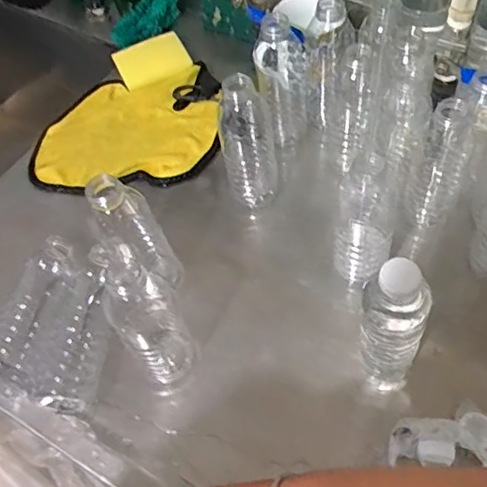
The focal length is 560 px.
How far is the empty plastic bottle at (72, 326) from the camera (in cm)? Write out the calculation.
Edges: (100, 247), (55, 410)
Real span ≈ 17.2 cm
Apparent span = √((100 - 55)² + (410 - 247)²) = 169 px
Depth = focal length · real span / apparent span = 560 · 17.2 / 169 = 57.0 cm
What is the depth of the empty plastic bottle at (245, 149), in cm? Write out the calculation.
Edges: (235, 73), (259, 208)
Real span ≈ 15.1 cm
Apparent span = √((259 - 235)² + (208 - 73)²) = 137 px
Depth = focal length · real span / apparent span = 560 · 15.1 / 137 = 61.7 cm
